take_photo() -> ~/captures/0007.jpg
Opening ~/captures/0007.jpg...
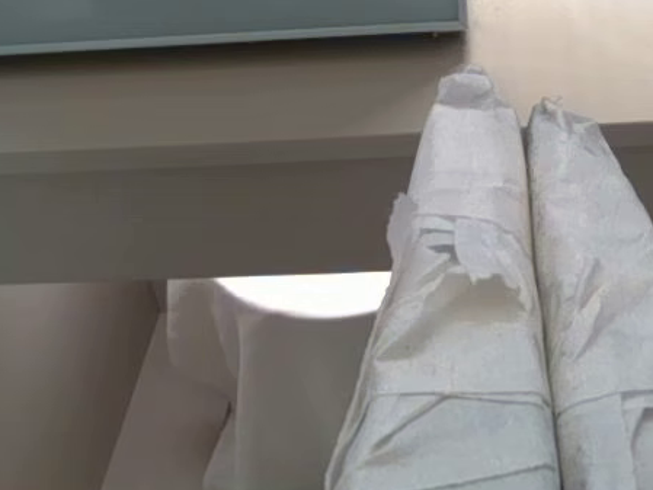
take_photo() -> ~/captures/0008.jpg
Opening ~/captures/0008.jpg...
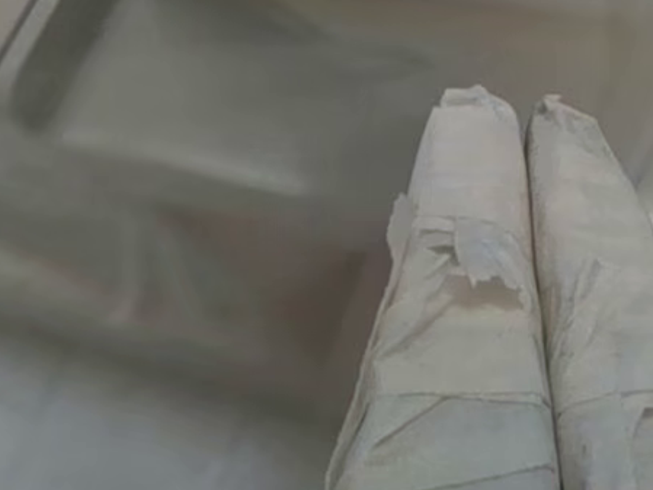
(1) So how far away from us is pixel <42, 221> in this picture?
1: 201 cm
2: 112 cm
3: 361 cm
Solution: 2
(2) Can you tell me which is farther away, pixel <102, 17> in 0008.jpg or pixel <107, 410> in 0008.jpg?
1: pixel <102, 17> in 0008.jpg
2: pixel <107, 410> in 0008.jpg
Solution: 2
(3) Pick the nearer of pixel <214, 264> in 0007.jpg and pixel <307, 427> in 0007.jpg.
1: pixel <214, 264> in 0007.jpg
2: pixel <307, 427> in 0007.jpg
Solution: 1
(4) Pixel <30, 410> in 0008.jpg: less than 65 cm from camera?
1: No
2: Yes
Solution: 1
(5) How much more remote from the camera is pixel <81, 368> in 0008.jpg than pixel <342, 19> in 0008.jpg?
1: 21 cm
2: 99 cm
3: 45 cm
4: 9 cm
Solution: 2
